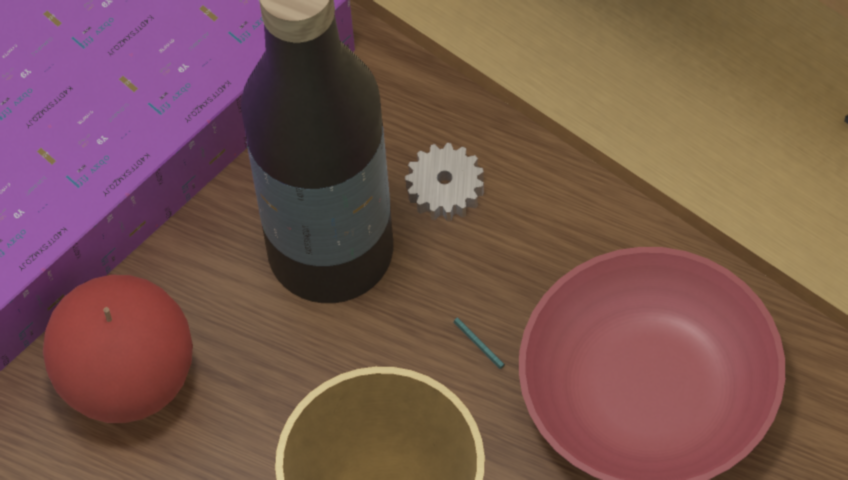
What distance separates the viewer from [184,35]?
4.502ft

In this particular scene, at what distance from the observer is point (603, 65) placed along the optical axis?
1400 millimetres

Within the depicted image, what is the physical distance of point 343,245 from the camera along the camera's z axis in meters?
1.313

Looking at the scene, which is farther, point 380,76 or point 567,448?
point 380,76

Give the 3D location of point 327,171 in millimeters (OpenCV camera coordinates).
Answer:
(-41, -29, 1248)

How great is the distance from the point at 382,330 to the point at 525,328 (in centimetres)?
7.2

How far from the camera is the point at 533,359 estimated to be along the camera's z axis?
1.325m

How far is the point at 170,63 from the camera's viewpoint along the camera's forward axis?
1.365 meters

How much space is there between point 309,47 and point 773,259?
0.280 m

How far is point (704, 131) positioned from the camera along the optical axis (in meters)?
1.382

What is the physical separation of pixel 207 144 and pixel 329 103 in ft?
0.518

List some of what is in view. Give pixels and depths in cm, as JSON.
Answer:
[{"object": "bowl", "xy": [652, 366], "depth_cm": 133.9}, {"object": "bottle", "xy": [317, 156], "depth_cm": 123.8}]

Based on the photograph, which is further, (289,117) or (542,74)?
(542,74)

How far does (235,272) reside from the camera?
1.372 metres

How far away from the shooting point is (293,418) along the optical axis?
1.234 m

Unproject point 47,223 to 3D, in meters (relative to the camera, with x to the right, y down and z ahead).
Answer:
(-0.172, -0.008, 1.330)

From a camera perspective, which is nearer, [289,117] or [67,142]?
[289,117]

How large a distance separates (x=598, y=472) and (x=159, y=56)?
286 millimetres
